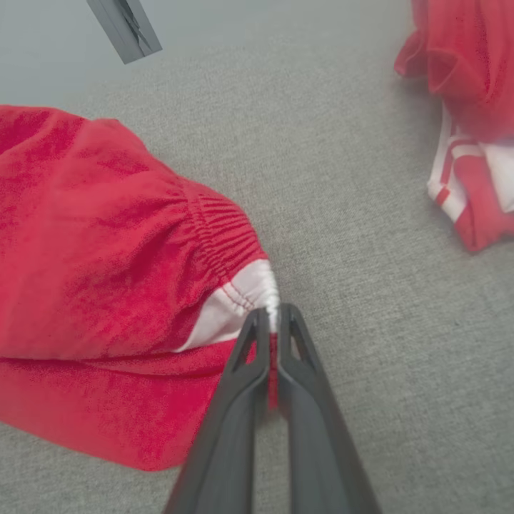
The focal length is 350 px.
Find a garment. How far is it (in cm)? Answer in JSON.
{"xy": [41, 275], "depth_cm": 10.8}
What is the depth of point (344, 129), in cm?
17.8
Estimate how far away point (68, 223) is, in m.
0.109
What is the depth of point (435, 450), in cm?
10.6
